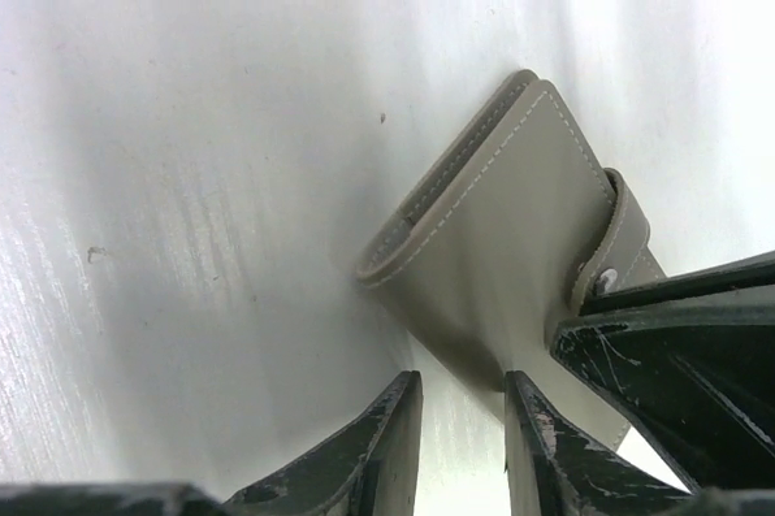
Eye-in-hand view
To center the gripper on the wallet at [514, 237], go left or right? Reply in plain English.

Going by the photo, right.

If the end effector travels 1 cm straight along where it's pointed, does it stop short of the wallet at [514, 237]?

Yes

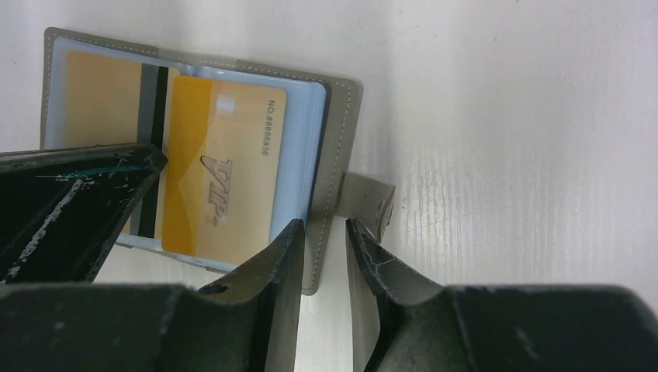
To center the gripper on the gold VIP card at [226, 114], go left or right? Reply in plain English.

Going by the photo, left.

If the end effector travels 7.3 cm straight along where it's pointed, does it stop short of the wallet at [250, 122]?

No

